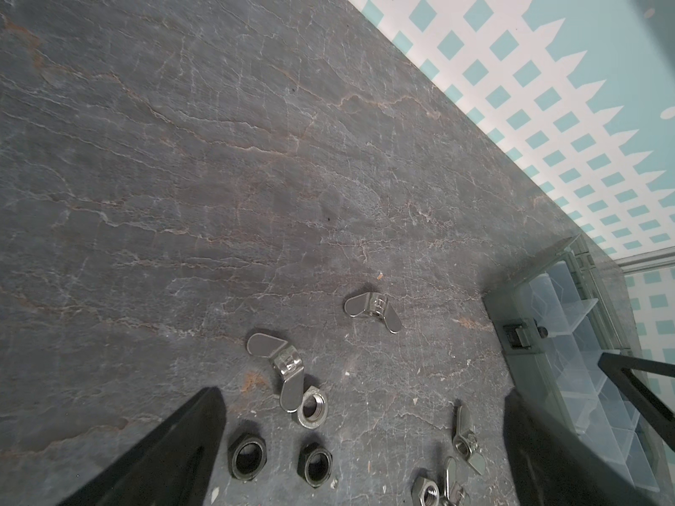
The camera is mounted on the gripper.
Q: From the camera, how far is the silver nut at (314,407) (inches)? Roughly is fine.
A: The silver nut at (314,407) sits about 8 in away.
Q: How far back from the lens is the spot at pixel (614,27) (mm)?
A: Maybe 346 mm.
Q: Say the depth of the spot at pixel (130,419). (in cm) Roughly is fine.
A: Roughly 17 cm.
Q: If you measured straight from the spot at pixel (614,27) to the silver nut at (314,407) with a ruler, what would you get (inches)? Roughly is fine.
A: Close to 23 in.
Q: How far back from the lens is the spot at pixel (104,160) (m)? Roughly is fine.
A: That's 0.20 m.
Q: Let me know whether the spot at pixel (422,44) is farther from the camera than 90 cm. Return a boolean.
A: False
